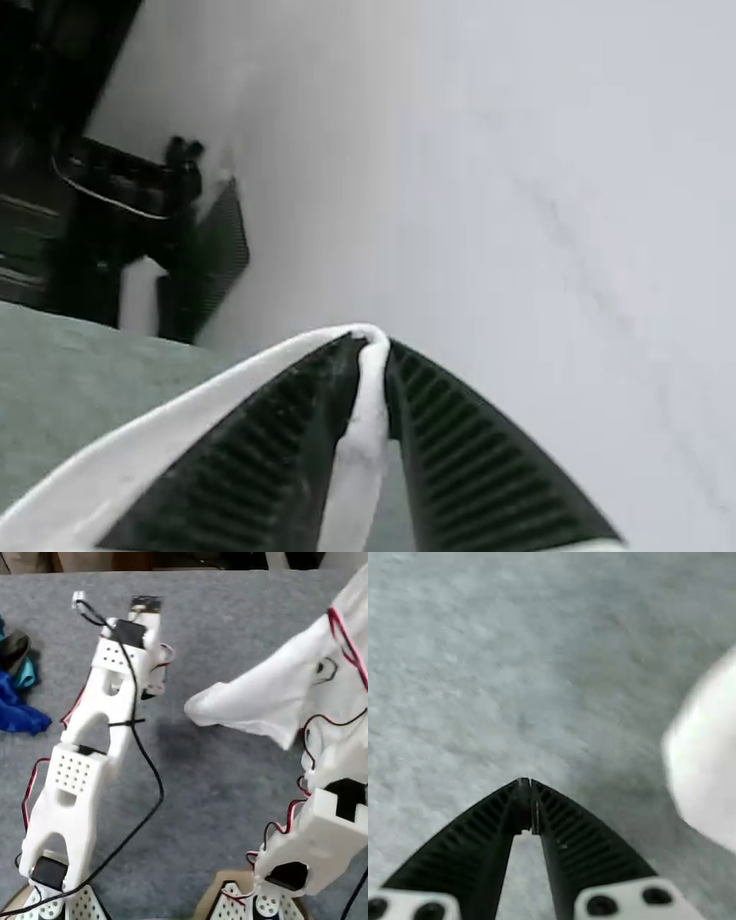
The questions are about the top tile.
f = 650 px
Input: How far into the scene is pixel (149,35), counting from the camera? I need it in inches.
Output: 70.4 in
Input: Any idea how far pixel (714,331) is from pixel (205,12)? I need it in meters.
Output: 1.481 m
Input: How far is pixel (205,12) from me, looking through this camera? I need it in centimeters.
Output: 160.9 cm
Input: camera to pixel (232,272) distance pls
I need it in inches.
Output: 51.3 in
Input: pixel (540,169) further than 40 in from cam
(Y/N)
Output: N
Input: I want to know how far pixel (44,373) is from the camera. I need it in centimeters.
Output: 48.2 cm
